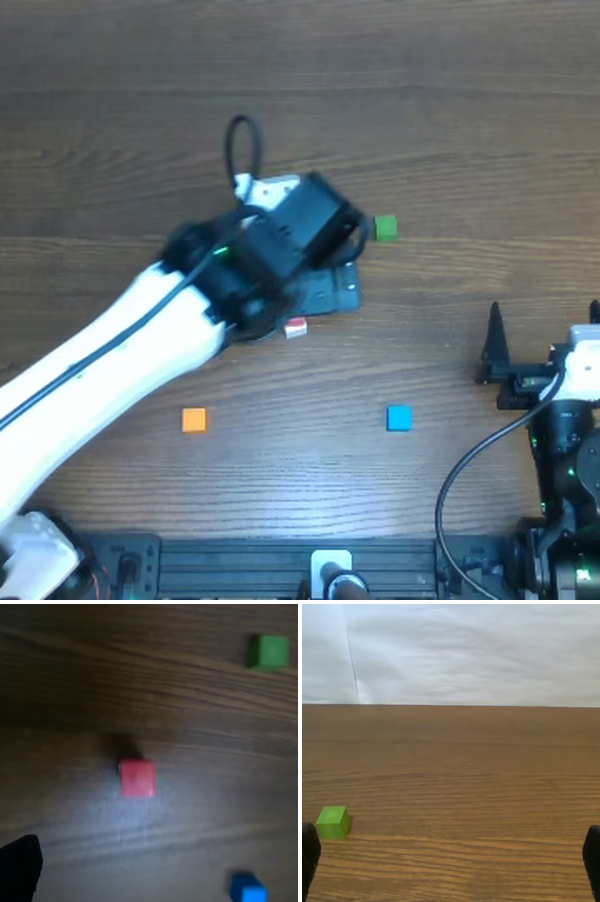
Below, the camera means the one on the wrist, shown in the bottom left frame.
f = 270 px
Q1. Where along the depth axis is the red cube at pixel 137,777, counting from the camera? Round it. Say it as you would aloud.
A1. twenty centimetres

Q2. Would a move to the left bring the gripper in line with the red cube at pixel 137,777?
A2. yes

